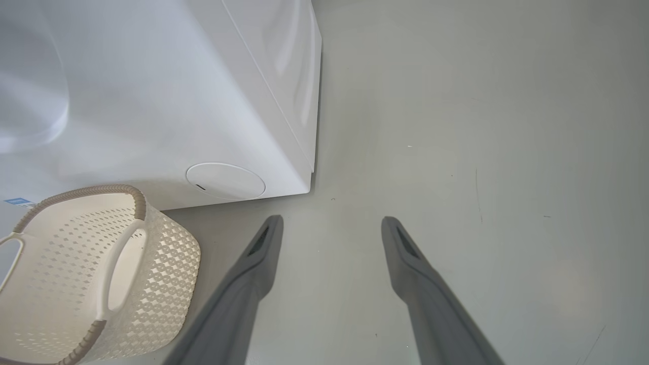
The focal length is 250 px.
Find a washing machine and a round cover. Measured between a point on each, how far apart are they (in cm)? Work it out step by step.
Washing machine: at (178, 101), depth ≈ 21.7 cm
Round cover: at (225, 180), depth ≈ 33.5 cm
Gap in the image plane ≈ 6.9 cm
Depth gap = 33.5 − 21.7 = 11.8 cm
Distance = √(gap in the image plane² + depth gap²) = √(6.9² + 11.8²) = 13.7 cm
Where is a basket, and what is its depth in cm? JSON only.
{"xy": [167, 263], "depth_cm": 31.6}
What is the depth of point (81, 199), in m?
0.357
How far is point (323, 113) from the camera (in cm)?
46.5
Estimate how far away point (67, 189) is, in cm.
37.0
